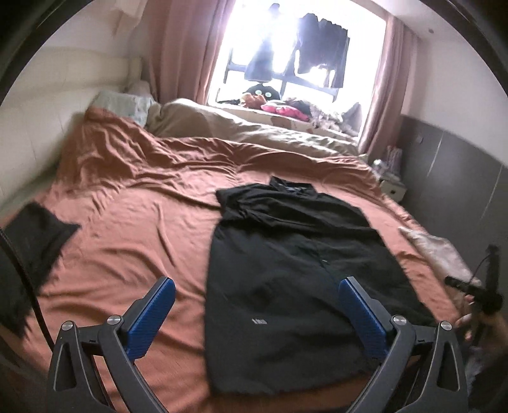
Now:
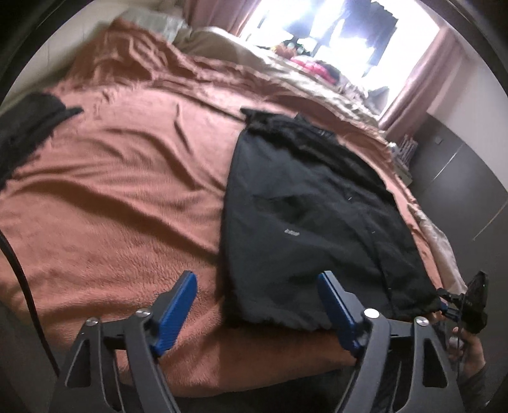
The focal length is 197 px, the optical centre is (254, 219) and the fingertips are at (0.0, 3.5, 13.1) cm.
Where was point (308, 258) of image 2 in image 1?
[274, 341]
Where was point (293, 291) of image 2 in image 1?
[260, 369]
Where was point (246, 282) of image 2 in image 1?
[221, 369]
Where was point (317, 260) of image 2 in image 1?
[283, 341]
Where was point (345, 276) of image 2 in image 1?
[312, 345]
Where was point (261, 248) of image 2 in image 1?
[233, 341]
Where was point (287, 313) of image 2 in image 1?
[254, 385]
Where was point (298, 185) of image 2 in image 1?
[268, 271]
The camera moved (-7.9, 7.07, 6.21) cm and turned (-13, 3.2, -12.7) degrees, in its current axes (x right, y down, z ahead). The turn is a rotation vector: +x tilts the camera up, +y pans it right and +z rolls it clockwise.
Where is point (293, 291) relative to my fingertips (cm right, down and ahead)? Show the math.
In image 1: (260, 369)
Lens distortion: too large to triangulate
Depth ≈ 17.7 cm
Right of the camera ≈ 3.7 cm
Down from the camera ≈ 6.9 cm
From the fingertips = (right, down, depth) - fingertips = (3.7, 6.9, 17.7) - (0.0, 3.5, 13.1) = (3.7, 3.4, 4.6) cm
Between the fingers? no
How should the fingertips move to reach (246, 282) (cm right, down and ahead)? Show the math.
In image 1: (221, 369)
Lens distortion: too large to triangulate
Depth ≈ 15.9 cm
Right of the camera ≈ -0.7 cm
Down from the camera ≈ 5.3 cm
From the fingertips = (right, down, depth) - fingertips = (-0.7, 5.3, 15.9) - (0.0, 3.5, 13.1) = (-0.7, 1.8, 2.8) cm
Between the fingers? no
